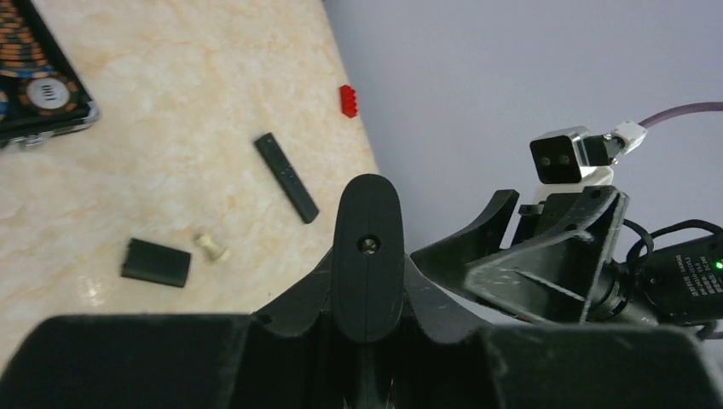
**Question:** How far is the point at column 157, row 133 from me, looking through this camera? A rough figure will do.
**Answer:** ~42 centimetres

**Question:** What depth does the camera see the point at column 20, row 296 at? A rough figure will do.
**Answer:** ~29 centimetres

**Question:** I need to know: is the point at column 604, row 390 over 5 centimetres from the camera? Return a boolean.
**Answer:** false

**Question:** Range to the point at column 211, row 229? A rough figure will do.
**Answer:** ~44 centimetres

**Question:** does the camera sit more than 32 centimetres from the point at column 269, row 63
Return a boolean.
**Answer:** true

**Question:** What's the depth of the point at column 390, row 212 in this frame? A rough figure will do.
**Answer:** ~8 centimetres

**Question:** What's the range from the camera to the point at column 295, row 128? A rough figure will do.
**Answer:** ~63 centimetres

